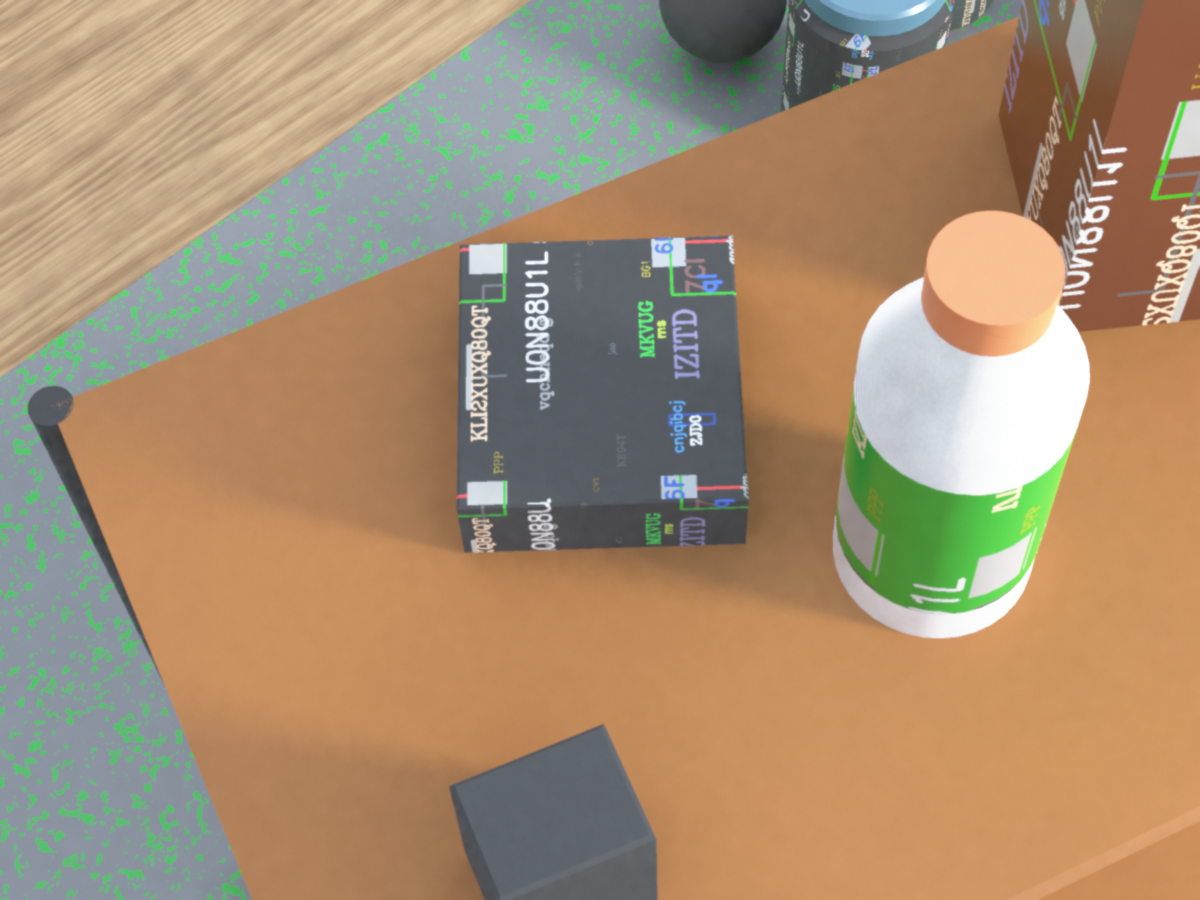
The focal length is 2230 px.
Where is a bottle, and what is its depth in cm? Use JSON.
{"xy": [959, 430], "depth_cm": 50.6}
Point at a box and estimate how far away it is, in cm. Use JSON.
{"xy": [599, 395], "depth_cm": 60.1}
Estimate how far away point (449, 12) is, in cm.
212.2
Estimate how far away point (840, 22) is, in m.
1.038
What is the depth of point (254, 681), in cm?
59.3
